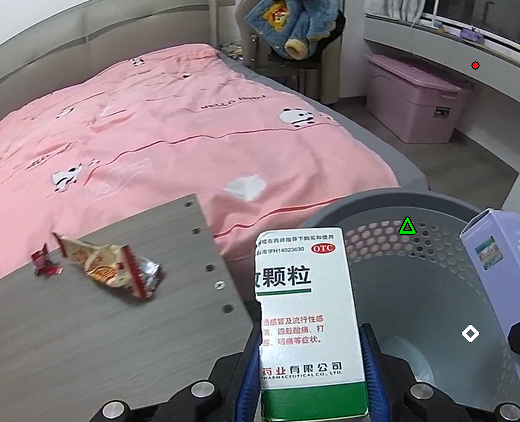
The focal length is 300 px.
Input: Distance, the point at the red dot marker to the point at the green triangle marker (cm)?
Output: 155.0
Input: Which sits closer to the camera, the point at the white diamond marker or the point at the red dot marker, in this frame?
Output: point at the white diamond marker
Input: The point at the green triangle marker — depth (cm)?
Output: 29.8
